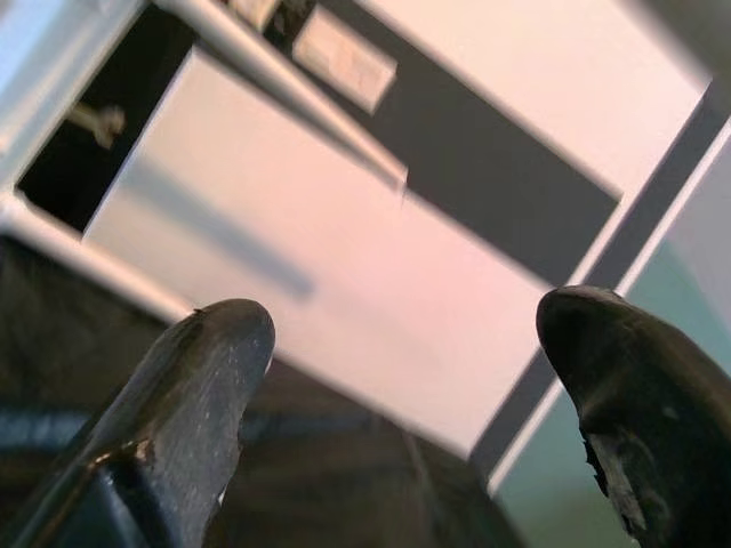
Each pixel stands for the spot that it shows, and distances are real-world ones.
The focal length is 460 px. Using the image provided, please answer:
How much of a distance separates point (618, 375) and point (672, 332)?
0.034 feet

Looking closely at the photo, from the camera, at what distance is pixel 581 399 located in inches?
3.37

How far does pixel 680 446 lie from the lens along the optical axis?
0.205 ft

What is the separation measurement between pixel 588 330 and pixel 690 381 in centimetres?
2.2

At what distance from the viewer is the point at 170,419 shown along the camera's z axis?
61mm

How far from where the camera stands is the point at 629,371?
0.072 metres

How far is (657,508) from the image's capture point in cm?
6.7

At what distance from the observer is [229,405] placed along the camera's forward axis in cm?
7.7

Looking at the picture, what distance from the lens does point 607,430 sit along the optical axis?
78mm

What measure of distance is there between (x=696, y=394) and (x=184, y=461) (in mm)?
70

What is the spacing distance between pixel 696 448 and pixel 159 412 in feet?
0.230

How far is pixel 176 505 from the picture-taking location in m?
0.063

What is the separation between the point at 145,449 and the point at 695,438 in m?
0.070

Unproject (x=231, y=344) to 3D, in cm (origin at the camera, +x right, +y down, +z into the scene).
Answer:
(-2.2, 1.3, 7.7)

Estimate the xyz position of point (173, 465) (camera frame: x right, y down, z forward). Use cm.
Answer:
(-2.6, 2.7, 6.2)

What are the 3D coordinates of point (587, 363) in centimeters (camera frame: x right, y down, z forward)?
(4.1, 1.8, 8.5)

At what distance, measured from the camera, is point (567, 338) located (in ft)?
0.300
